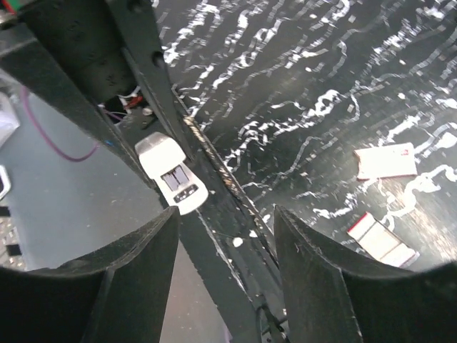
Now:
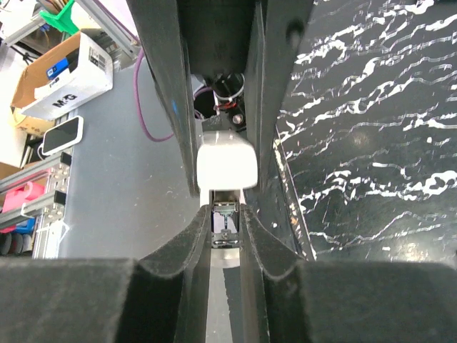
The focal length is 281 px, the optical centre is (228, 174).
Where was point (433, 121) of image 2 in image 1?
[305, 52]
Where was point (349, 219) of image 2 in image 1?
[269, 161]
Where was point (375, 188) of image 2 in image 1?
[281, 127]
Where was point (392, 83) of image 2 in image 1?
[265, 29]
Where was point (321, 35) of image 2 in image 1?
[192, 5]
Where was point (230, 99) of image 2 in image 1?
[133, 95]
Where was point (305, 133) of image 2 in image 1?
[209, 101]
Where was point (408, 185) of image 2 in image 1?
[304, 114]
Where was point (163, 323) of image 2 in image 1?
on the gripper
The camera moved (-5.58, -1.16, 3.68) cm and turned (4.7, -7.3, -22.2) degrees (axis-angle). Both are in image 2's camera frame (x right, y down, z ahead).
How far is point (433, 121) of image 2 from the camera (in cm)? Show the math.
Same point in image 1: (305, 52)
Lens distortion: small
With the camera's turn undone = (305, 52) rotated by (-4.7, 7.3, 22.2) degrees = (379, 118)
Parallax in x = 379 - 433 = -54 px
Pixels from centre = 379 - 228 = 151 px
Depth = (focal length * move right - pixels from centre * move ahead) / parallax = (281 * (-5.58) - 151 * 3.68) / (-54) = (-1567.98 - 555.68) / (-54) = -2123.66 / (-54) = 39.3 cm
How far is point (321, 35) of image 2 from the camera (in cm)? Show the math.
Same point in image 1: (192, 5)
Lens distortion: small
With the camera's turn undone = (192, 5) rotated by (-4.7, 7.3, 22.2) degrees = (287, 39)
Parallax in x = 287 - 321 = -34 px
Pixels from centre = 287 - 228 = 59 px
Depth = (focal length * move right - pixels from centre * move ahead) / parallax = (281 * (-5.58) - 59 * 3.68) / (-34) = (-1567.98 - 217.12) / (-34) = -1785.1 / (-34) = 52.5 cm
